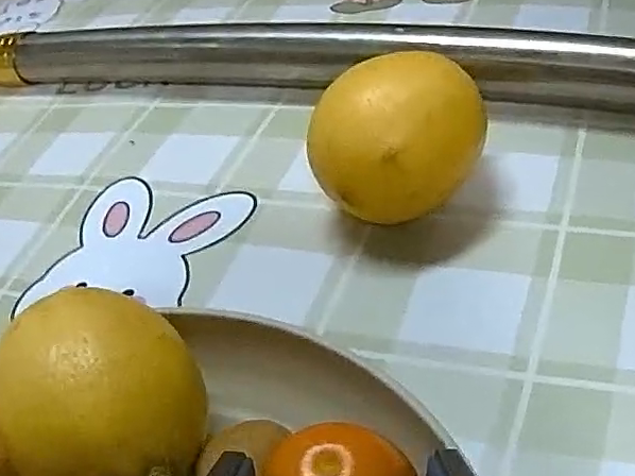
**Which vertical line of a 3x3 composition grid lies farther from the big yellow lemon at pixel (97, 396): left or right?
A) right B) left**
A

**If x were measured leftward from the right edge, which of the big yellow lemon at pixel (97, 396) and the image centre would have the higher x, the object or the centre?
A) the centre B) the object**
B

